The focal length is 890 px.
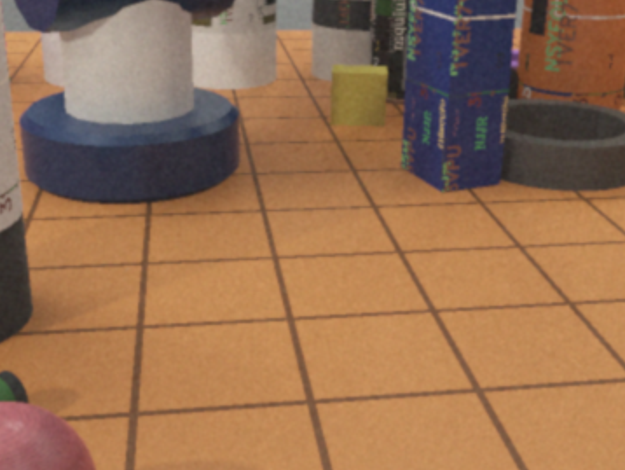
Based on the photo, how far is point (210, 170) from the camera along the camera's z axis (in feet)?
1.463

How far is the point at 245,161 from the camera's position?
0.498 meters

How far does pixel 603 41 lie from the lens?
543 millimetres

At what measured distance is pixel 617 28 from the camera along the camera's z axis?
54.3 cm

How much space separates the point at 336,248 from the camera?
0.390 meters

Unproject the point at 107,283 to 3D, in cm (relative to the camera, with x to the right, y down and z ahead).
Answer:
(-8.1, 1.9, 35.5)

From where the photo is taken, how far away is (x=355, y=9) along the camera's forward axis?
65.0cm

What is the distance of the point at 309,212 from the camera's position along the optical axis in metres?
0.429

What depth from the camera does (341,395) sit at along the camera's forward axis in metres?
0.285

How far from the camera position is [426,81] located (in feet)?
1.485

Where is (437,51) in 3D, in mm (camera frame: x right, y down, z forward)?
(62, -91, 439)
